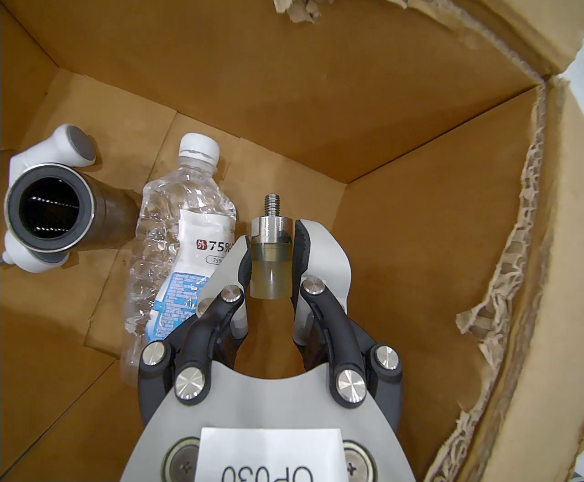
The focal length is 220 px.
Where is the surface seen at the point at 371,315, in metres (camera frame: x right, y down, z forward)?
(0.060, 0.047, 0.133)

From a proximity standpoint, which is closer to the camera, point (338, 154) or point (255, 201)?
point (338, 154)

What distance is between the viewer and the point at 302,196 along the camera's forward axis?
0.214m

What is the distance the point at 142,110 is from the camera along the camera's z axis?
19.1 cm

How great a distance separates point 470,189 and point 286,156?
0.503ft

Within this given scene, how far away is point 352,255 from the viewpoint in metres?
0.174

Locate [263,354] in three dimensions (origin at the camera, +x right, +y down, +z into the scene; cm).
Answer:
(-1.1, 10.6, 20.1)

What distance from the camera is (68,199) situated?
0.428 feet

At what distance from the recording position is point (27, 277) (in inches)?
6.76

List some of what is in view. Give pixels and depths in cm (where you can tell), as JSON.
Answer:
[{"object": "small cylinder", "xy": [269, 261], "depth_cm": 12.0}, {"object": "dark metal tube", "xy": [50, 213], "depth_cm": 12.8}, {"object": "white plastic fitting", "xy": [68, 144], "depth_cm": 15.4}, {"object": "clear plastic bottle", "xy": [179, 237]}]

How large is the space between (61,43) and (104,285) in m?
0.186

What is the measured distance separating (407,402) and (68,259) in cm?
25.2

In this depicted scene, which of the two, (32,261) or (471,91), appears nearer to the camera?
(471,91)

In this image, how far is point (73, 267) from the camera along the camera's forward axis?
0.179 metres

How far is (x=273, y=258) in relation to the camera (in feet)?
0.394

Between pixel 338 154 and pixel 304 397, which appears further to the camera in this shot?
pixel 338 154

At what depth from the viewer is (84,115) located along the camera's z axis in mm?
183

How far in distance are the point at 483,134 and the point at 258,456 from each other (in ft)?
0.490
